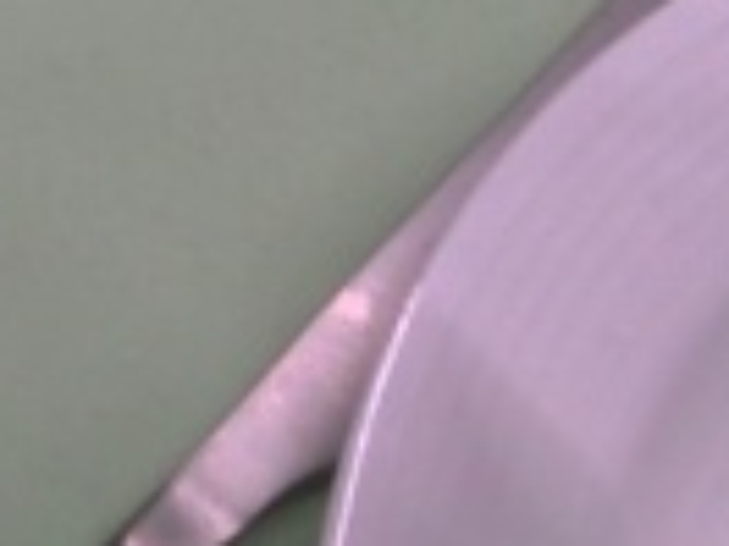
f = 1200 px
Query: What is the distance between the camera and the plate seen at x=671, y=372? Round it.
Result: roughly 15 centimeters
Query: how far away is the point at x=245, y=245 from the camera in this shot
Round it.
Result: roughly 17 centimeters
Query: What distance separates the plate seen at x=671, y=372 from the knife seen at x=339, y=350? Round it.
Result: roughly 4 centimeters
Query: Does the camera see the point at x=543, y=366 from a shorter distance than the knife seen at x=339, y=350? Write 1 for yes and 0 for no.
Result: 1
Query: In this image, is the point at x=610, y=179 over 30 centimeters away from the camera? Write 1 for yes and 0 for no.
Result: 0
